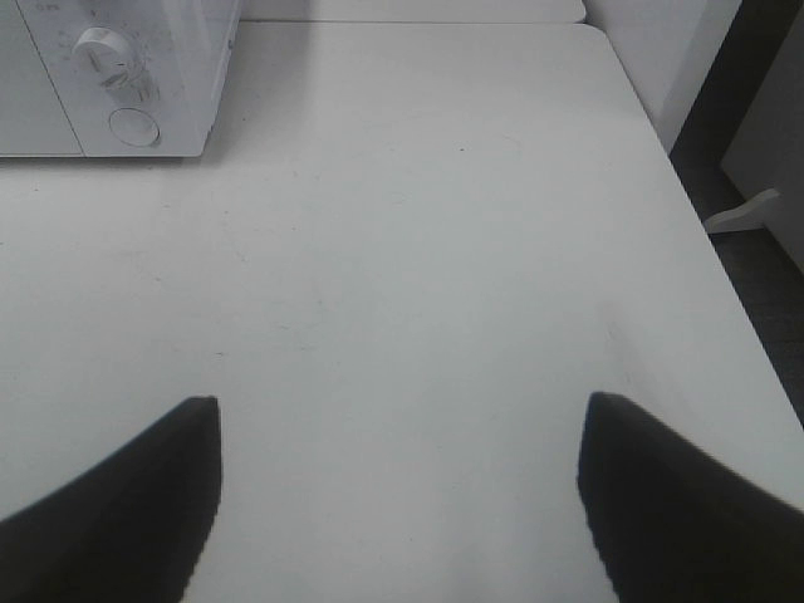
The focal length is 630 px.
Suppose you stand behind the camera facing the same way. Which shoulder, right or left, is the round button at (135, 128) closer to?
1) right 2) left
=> 2
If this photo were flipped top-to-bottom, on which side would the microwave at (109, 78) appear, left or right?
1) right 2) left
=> 2
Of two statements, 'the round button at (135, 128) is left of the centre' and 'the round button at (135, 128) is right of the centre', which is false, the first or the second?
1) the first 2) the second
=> 2
